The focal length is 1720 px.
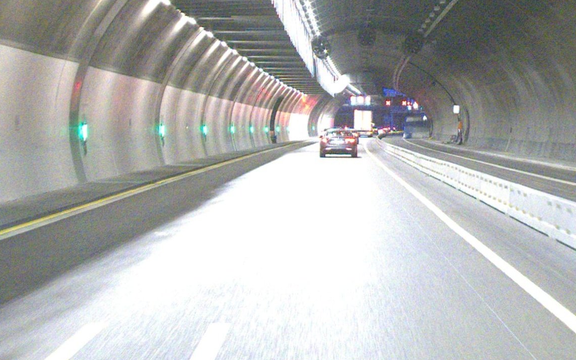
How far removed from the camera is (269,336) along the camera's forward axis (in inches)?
483

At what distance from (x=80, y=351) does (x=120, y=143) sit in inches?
1481

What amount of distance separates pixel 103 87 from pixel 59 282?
95.2 ft

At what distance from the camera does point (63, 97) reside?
39277 mm

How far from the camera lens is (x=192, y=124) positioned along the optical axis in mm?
70864

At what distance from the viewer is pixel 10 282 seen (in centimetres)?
1637

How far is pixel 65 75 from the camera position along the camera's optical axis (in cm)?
3892

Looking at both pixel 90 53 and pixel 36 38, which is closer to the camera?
pixel 36 38

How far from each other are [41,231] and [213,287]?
8.98 metres

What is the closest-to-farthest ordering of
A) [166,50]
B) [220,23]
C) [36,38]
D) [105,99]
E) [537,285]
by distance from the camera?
[537,285] → [36,38] → [105,99] → [166,50] → [220,23]

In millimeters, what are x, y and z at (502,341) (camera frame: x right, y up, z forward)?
(1505, -1121, 12049)

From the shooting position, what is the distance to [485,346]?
11659 millimetres

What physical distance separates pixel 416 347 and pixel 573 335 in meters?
1.28

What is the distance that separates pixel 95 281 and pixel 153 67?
38128mm

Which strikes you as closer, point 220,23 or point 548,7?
point 220,23

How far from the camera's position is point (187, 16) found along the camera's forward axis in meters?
54.2

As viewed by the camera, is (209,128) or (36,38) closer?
(36,38)

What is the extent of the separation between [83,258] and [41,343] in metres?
7.40

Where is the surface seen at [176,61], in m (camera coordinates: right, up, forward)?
(-3.85, 4.08, 59.62)

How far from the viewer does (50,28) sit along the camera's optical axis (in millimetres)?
35167

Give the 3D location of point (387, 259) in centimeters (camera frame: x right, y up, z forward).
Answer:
(112, -89, 1933)

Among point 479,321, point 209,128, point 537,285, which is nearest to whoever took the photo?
point 479,321

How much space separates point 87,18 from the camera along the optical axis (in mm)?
38809
